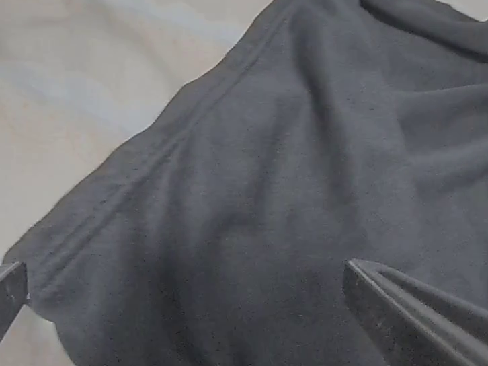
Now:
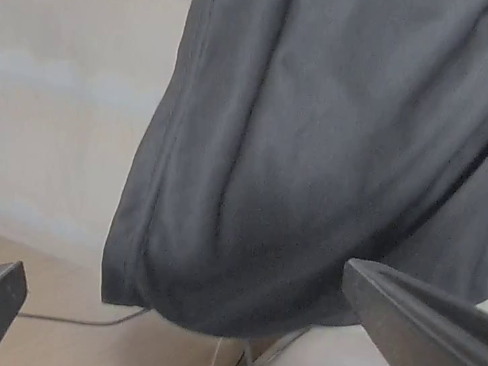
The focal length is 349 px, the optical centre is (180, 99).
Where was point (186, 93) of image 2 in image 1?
[32, 275]
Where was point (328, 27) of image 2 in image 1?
[246, 195]
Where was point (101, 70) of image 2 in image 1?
out of view
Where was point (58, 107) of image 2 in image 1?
out of view
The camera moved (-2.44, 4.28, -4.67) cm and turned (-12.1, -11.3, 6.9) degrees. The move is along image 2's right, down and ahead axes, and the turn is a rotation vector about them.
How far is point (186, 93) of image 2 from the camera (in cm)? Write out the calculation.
In image 1: (32, 275)
Lens distortion: too large to triangulate
Depth ≈ 17.2 cm
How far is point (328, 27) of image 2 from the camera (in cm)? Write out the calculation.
In image 1: (246, 195)
Lens distortion: too large to triangulate
Depth ≈ 17.5 cm
